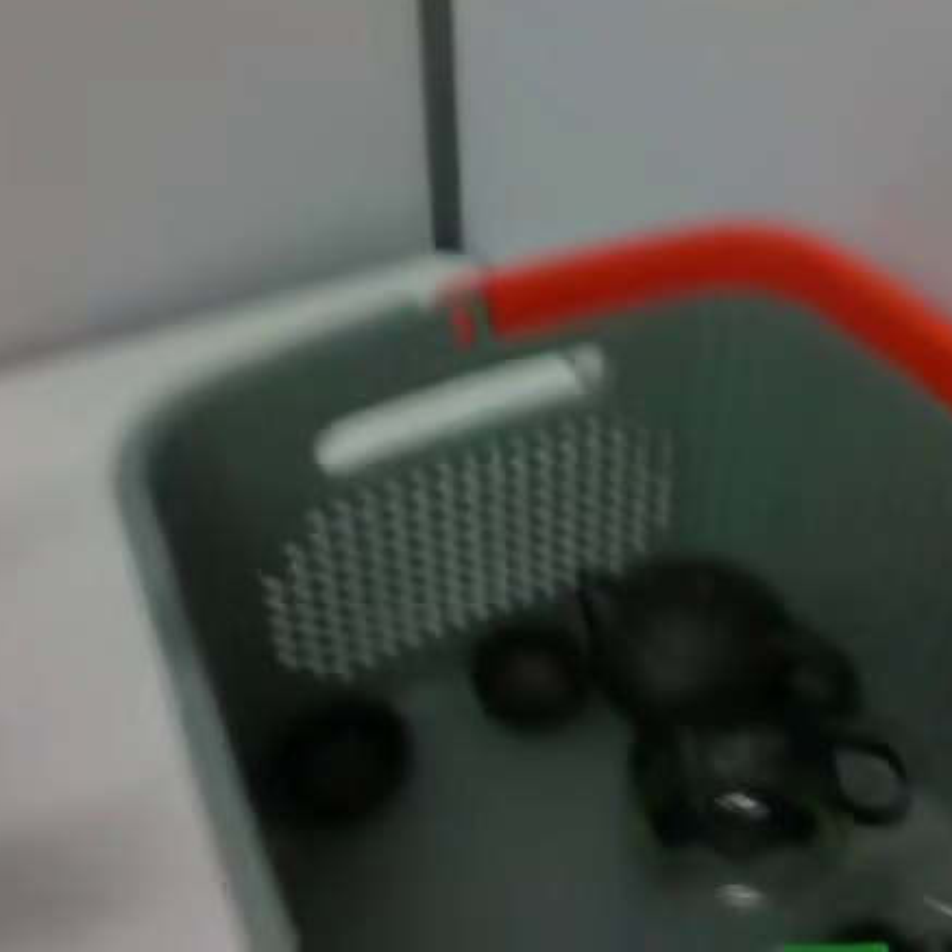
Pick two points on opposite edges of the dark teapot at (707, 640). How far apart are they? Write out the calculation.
True span ≈ 8.9 cm
Opposite edges: (590, 648), (814, 634)
Apparent span = sqrt((814 - 590)^2 + (648 - 634)^2) = 224 px
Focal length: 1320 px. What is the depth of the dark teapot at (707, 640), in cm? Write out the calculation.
Depth = focal length * true span / apparent span = 1320 * 8.9 / 224 = 52.4 cm
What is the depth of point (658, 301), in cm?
48.0
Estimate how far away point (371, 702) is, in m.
0.524
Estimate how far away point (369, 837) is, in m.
0.500
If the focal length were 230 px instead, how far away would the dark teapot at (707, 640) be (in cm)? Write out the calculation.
Depth = focal length * true span / apparent span = 230 * 8.9 / 224 = 9.1 cm
